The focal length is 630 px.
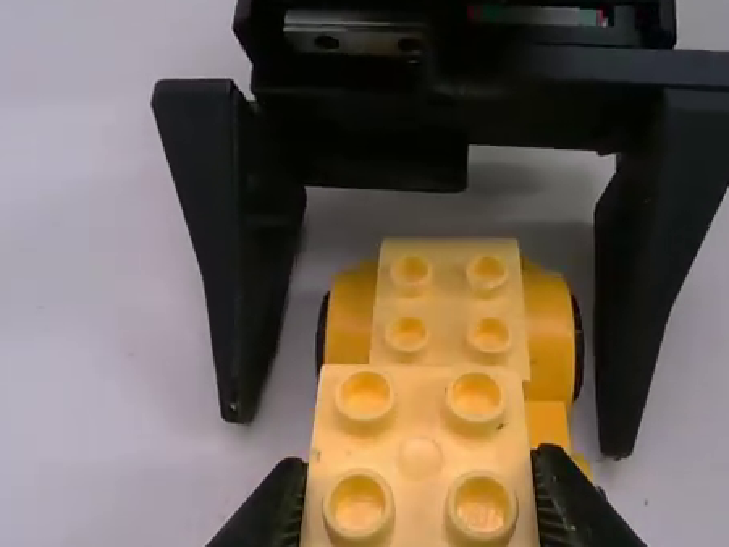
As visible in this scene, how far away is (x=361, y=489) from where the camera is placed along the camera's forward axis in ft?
0.29

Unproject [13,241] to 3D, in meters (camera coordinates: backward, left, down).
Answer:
(-0.213, 0.114, -0.010)

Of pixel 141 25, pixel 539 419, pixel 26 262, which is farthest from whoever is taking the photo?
pixel 141 25

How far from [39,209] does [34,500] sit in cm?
10.6

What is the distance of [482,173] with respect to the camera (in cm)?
21.8

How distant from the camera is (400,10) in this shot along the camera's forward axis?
5.35 inches

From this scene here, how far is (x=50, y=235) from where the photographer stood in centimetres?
21.4

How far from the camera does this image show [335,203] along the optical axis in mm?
214

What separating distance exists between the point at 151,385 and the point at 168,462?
0.02m

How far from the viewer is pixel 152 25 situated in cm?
30.2

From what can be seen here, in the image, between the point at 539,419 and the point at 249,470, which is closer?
the point at 539,419

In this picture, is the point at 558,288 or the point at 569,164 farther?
the point at 569,164

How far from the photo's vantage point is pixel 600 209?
0.576 feet

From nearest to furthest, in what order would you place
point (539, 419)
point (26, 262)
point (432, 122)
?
point (539, 419) → point (432, 122) → point (26, 262)

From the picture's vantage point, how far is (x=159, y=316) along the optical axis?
18.8 cm

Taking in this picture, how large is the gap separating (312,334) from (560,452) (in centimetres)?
10.2

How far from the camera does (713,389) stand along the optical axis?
0.517 feet

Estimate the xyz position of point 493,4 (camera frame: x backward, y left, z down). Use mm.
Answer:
(-136, -29, -59)

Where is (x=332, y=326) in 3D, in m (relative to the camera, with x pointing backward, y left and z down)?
(-0.146, 0.007, 0.012)

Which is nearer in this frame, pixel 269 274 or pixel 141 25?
pixel 269 274

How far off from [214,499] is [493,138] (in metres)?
0.11

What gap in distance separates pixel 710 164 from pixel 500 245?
0.05 metres

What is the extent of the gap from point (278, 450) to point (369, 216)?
0.08m
